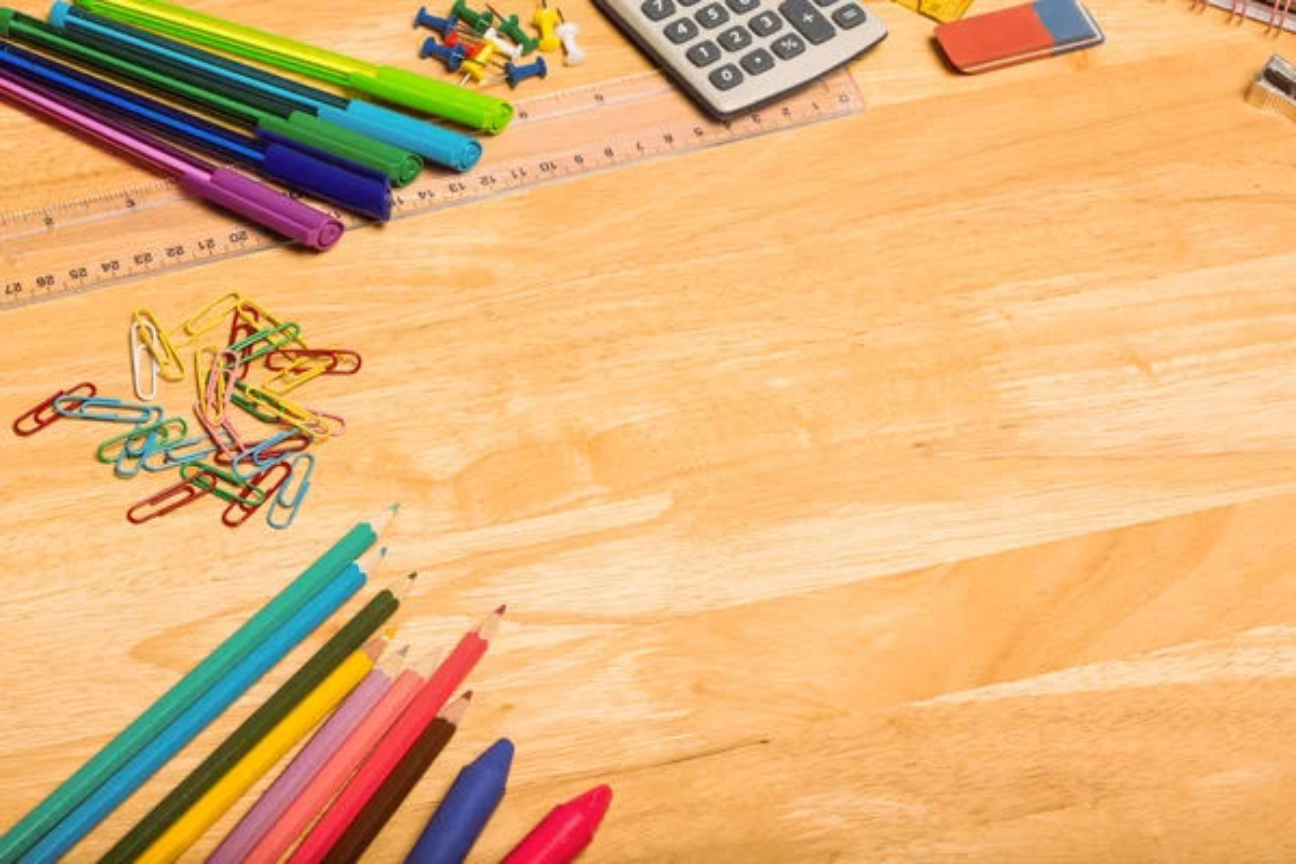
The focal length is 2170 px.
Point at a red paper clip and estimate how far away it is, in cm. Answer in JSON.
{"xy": [48, 411], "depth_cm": 64.2}
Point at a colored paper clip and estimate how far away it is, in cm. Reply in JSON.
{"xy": [106, 415], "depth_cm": 64.1}
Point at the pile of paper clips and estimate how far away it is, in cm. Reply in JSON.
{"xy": [217, 409], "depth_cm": 64.5}
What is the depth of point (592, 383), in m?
0.655
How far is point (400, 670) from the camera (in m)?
0.598
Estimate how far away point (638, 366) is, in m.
0.660
